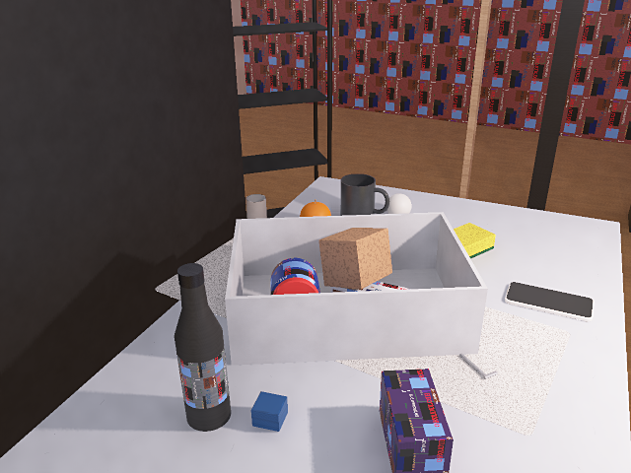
Question: How far into the scene is the mug at pixel (360, 195), counting from the camera, in cm? Format: JSON
Answer: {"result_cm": 127.7}

Question: does the block at pixel (269, 411) exceed 100 centimeters in distance from the camera
Format: JSON
Answer: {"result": false}

Question: Estimate, in the real 3D scene, the distance from the box at pixel (356, 257) to the block at pixel (269, 411). Measure in cm. Format: JSON
Answer: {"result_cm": 29.4}

Question: Calculate the distance from the ball at pixel (399, 204) to the mug at pixel (360, 195). Measure in cm. Format: JSON
Answer: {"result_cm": 9.2}

Question: How far is the ball at pixel (399, 204) from where the picture was taken, in cm? Format: JSON
Answer: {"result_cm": 129.3}

Question: Which is closest to the camera between the surface at (568, 291) and the surface at (294, 210)? Format: JSON
Answer: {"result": "surface at (568, 291)"}

Question: Camera-to-box at pixel (356, 257) range, in cm? Format: JSON
Answer: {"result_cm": 94.2}

Question: Check whether the distance from the camera to the surface at (420, 453) exceeds 98 centimeters. Format: JSON
Answer: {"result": false}

